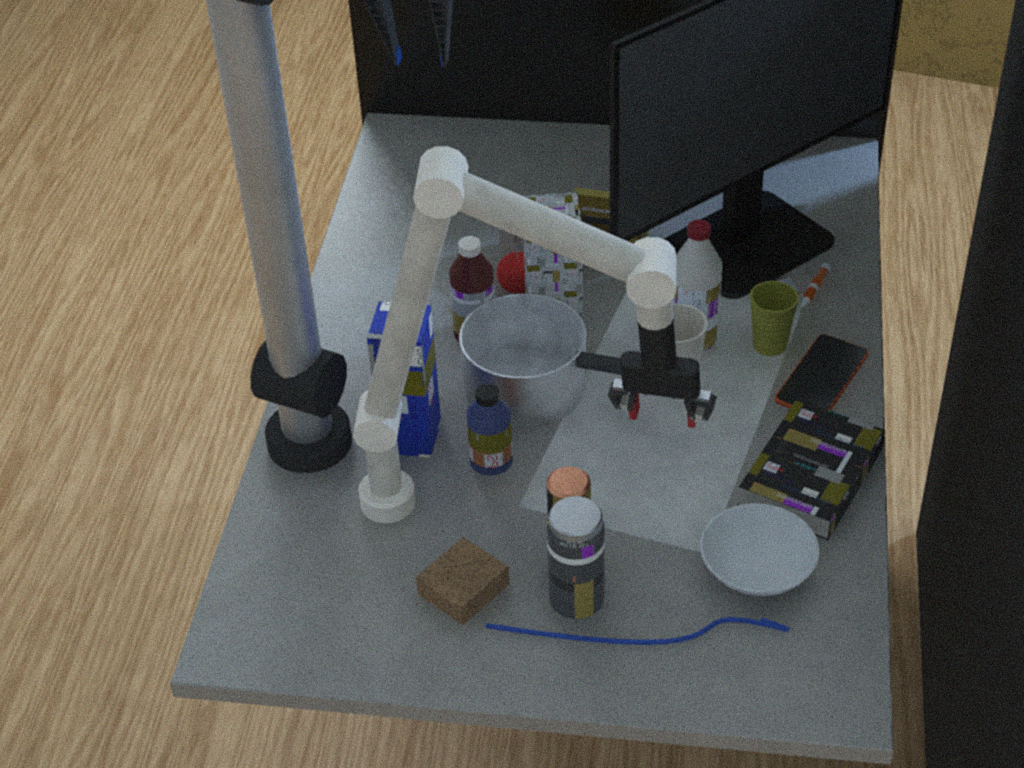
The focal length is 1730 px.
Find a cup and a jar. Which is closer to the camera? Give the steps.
Cup: at (772, 316), depth ~ 234.2 cm
Jar: at (576, 557), depth ~ 199.5 cm
Compare the depths: 199.5 < 234.2
Answer: jar
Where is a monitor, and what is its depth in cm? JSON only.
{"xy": [739, 119], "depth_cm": 239.6}
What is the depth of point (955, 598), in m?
2.787
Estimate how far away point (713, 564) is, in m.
2.111
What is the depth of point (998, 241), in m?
2.593
